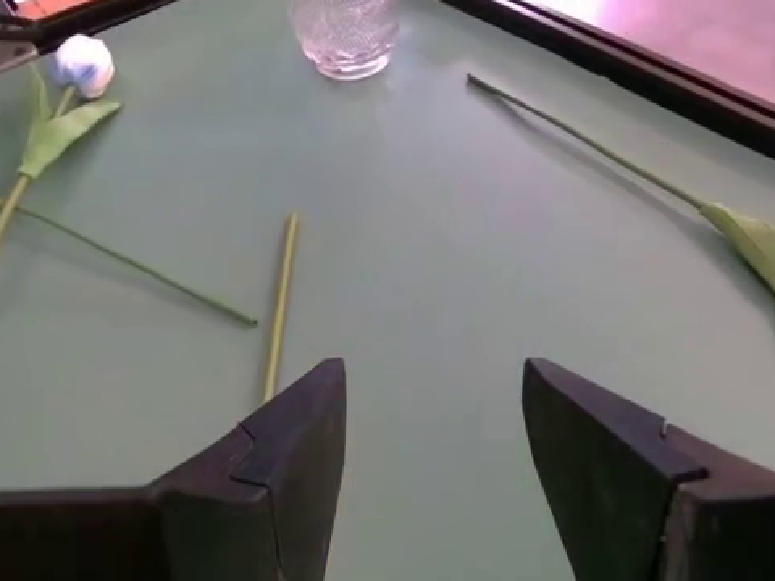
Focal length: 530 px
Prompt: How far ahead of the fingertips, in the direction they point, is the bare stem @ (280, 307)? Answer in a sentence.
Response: The fingertips would come level with the bare stem @ (280, 307) after a forward move of 129 mm.

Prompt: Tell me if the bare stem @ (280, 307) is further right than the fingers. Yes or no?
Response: No

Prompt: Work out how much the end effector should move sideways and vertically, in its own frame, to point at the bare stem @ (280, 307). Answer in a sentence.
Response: To line the gripper up with the bare stem @ (280, 307) in its own frame, it should move 65 mm to the left and 37 mm down.

